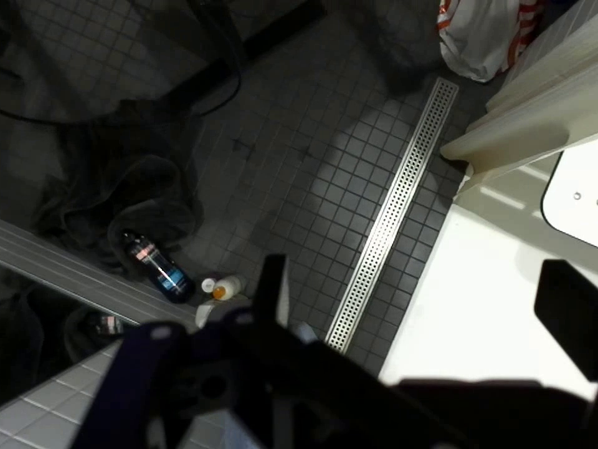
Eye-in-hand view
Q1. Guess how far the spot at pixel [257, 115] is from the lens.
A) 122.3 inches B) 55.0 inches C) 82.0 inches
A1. B

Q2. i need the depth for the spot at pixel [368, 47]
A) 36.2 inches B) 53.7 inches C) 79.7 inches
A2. B

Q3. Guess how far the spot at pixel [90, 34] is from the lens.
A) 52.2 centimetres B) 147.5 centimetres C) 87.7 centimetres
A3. B

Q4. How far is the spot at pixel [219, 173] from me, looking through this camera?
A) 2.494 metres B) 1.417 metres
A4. B

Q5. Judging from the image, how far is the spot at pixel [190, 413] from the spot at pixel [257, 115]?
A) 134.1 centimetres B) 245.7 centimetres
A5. A

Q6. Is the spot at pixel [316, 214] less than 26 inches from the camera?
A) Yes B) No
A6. B

